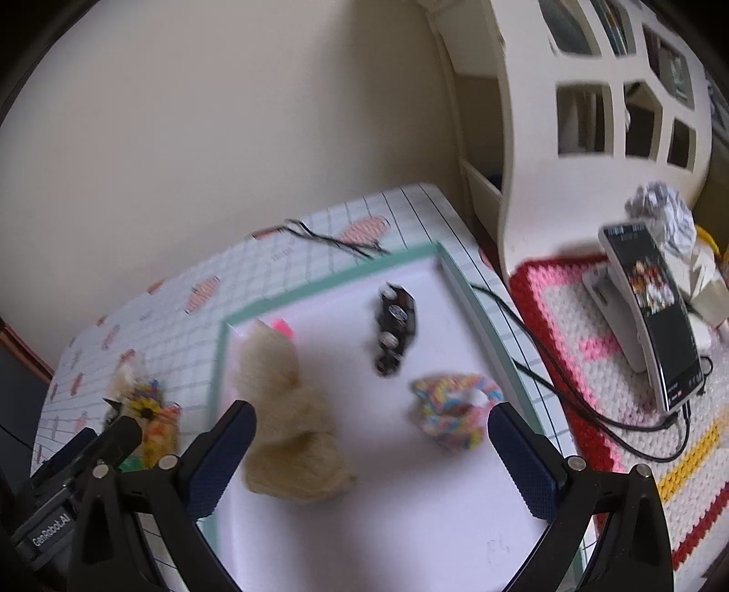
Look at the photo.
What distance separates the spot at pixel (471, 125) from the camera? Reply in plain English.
From the viewpoint of this photo, the spot at pixel (471, 125) is 36 centimetres away.
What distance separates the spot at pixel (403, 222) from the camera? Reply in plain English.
From the viewpoint of this photo, the spot at pixel (403, 222) is 34 centimetres away.
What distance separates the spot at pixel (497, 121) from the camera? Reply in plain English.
From the viewpoint of this photo, the spot at pixel (497, 121) is 35 centimetres away.
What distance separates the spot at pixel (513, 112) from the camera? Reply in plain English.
From the viewpoint of this photo, the spot at pixel (513, 112) is 13 centimetres away.
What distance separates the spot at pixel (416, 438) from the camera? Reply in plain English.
From the viewpoint of this photo, the spot at pixel (416, 438) is 17 centimetres away.
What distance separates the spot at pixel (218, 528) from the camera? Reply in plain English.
From the viewpoint of this photo, the spot at pixel (218, 528) is 14 centimetres away.
